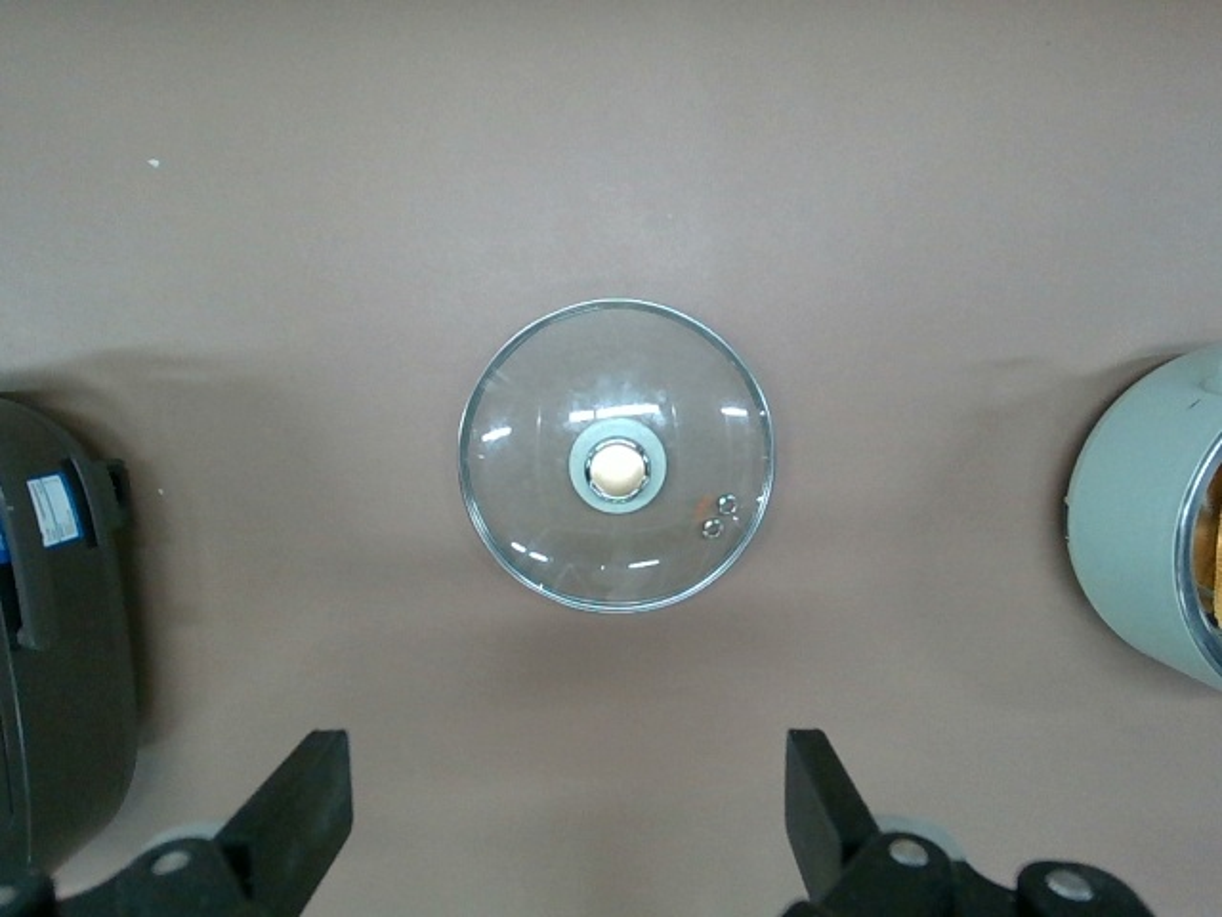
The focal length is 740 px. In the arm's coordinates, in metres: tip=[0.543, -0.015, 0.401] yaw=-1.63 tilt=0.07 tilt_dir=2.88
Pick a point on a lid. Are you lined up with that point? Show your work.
Lid: pixel (617, 430)
Going straight down, the gripper lands at: (609, 480)
Gap right in the picture ≈ 0.005 m
Gap up in the picture ≈ 0.030 m
Picture right, in the arm's axes = (cos(yaw), sin(yaw)) = (cos(-1.63), sin(-1.63)) = (-0.059, -0.998)
Picture up, in the arm's axes = (-sin(yaw), cos(yaw)) = (0.998, -0.059)
Move = gap right · picture right + gap up · picture up = 0.005 · (-0.059, -0.998) + 0.030 · (0.998, -0.059) = (0.030, -0.007) m
Goal = tip + move = (0.543, -0.015) + (0.030, -0.007) = (0.573, -0.022) m
Distance to move = √(0.030² + (-0.007)²) = 0.031 m
Lined up (within 0.02 m)? 0.031 ≥ 0.02, so no
